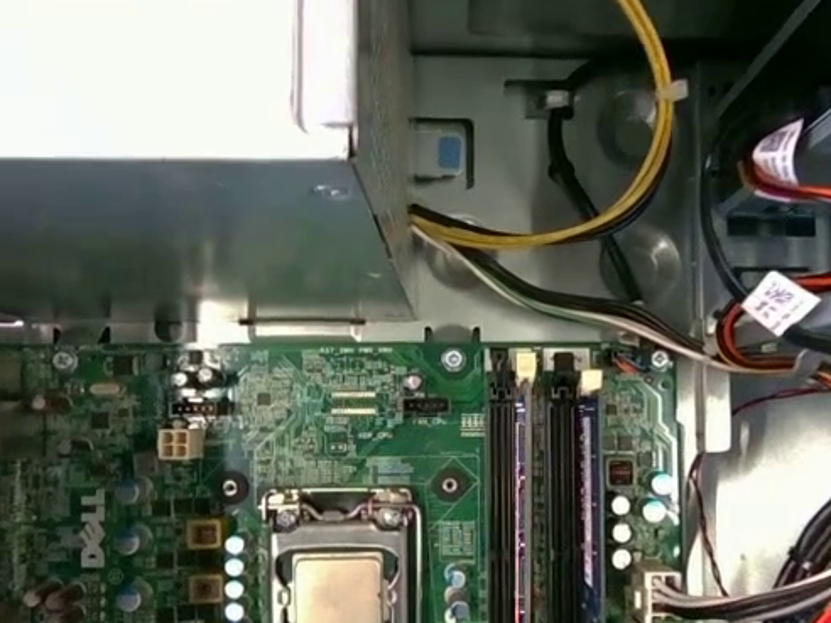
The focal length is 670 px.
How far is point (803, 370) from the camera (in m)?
0.209
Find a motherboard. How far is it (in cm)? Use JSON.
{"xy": [336, 446], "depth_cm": 23.0}
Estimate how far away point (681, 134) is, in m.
0.249
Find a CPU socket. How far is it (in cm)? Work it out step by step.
Position in the image: (338, 595)
Edge pixels: (272, 594), (409, 592)
Apparent size = sqrt((409 - 272)**2 + (594 - 592)**2) = 137 px
Actual size ~ 4.5 cm
Depth = focal length * actual size / apparent size = 670 * 4.5 / 137 = 22.0 cm
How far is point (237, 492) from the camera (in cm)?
22.8
